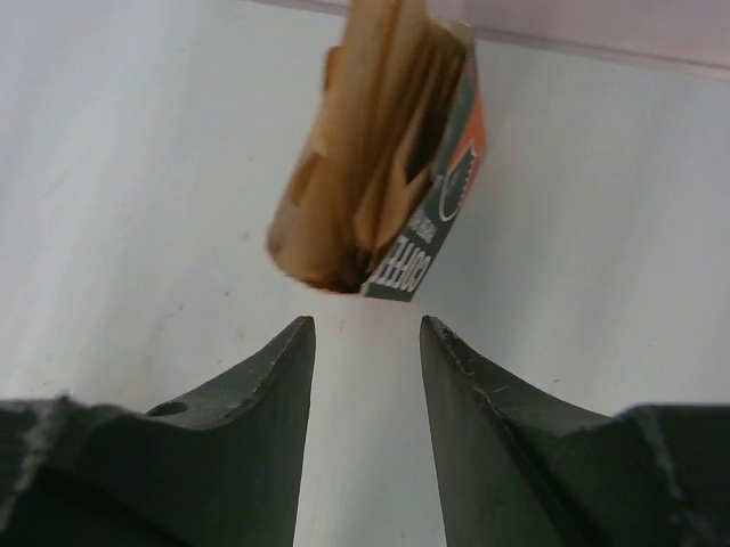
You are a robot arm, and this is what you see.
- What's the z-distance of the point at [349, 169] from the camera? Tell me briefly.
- About 190 millimeters from the camera.
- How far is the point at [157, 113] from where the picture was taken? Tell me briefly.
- 414 millimeters, roughly.
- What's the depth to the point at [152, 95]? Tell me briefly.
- 419 millimeters from the camera.
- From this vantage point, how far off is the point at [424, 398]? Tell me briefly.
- Close to 315 millimeters.
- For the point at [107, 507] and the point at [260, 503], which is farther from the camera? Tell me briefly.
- The point at [260, 503] is deeper.
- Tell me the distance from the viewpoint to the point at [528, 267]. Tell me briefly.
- Close to 305 millimeters.
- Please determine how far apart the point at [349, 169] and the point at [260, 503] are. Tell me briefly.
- That's roughly 142 millimeters.
